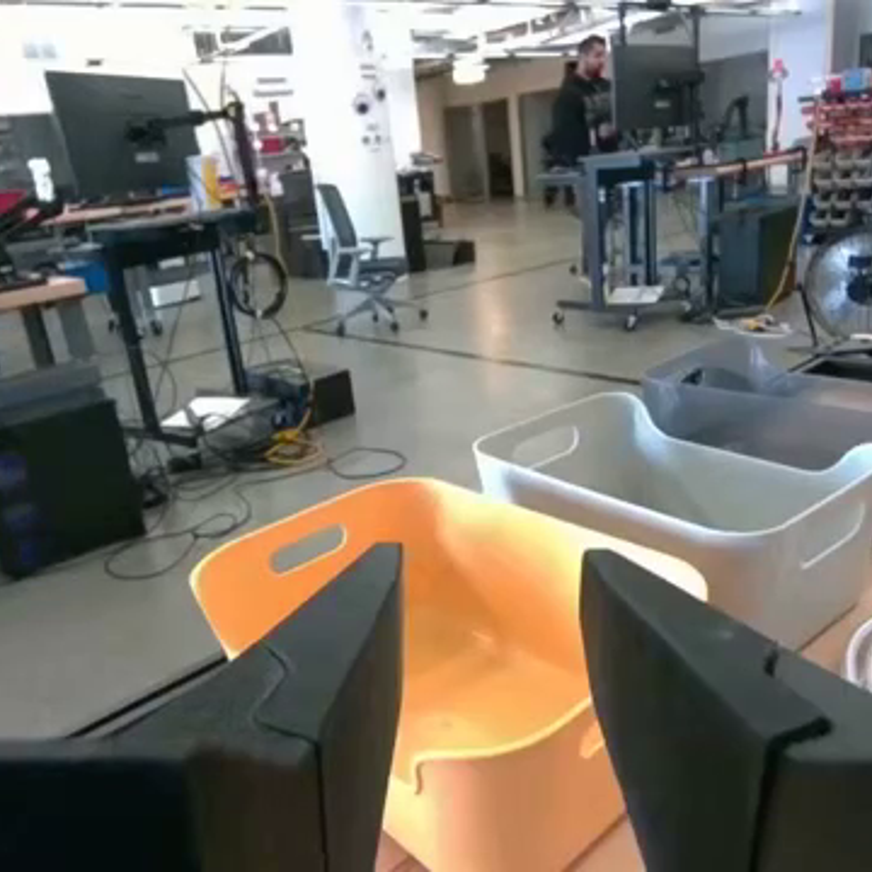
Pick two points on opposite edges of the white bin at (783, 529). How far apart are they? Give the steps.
True size ~ 20.5 cm
Opposite edges: (479, 474), (869, 552)
Size in the image = sqrt((869 - 479)**2 + (552 - 474)**2) = 398 px
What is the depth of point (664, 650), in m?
0.077
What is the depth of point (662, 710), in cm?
7.8
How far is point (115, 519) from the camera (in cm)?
279.5
